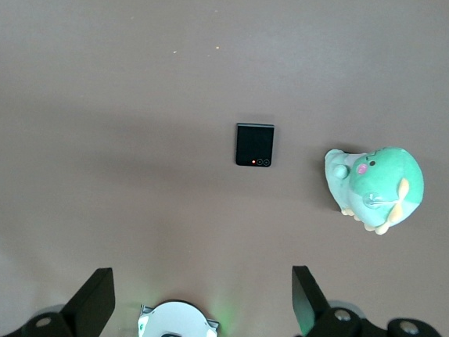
The lateral correction needed for the plush toy at (x=376, y=186) is to the right.
In the pointing direction, the distance still to close between the jaws and the plush toy at (x=376, y=186) is 10.6 inches.
